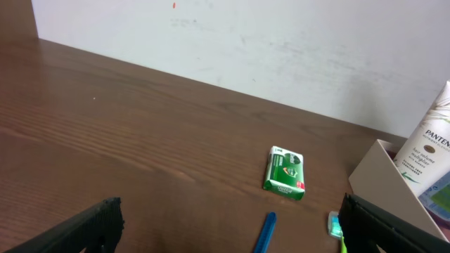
To slide the tube at 422,157 toward the centre of the photo, which side of it should you push on, right or left?
Right
If you listed the objects in the order a Hebrew reader scans a line, which comes first, the tube at 422,157 or the green packet at 283,181?
The tube
Suppose the green packet at 283,181 were carried across to the other side of the gripper. Would the gripper then be to the left of it, as the camera sees it?
No
